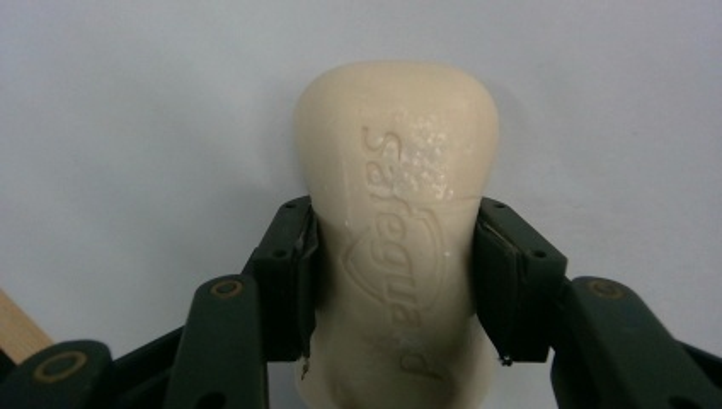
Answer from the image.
Checking: how far is point column 687, row 45 from my camera right now, in metres?
Answer:
0.125m
Is point column 154, row 31 less than 0.058m out from the lens?
Answer:
no
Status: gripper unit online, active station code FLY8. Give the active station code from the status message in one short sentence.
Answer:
The active station code is FLY8.
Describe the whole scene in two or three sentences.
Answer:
A cream-coloured bar of soap with embossed lettering sits between two dark gripper fingers. The background is a plain, pale surface, and a bit of light brown, wood-like material shows at the left edge.
If you stretched a string from point column 344, row 382 straight to the soap at column 397, row 212, how long would it be, in metres?
Answer:
0.039m
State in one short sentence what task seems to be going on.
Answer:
A gripper seems to be grasping a bar of soap.
How much distance separates the camera from the soap at column 397, row 212, in metres?
Answer:
0.075m
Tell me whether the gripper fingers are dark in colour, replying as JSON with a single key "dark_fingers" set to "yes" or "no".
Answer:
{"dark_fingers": "yes"}
